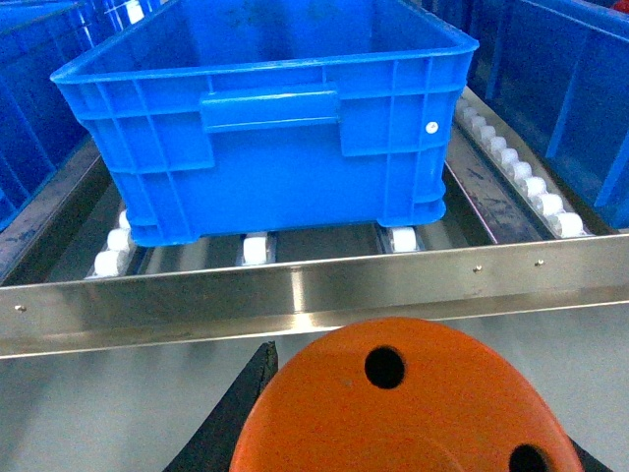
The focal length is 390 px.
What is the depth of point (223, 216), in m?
0.375
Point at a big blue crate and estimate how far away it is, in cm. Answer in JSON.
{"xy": [237, 115], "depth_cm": 29.4}
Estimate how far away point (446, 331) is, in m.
0.073
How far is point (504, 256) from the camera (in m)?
0.338
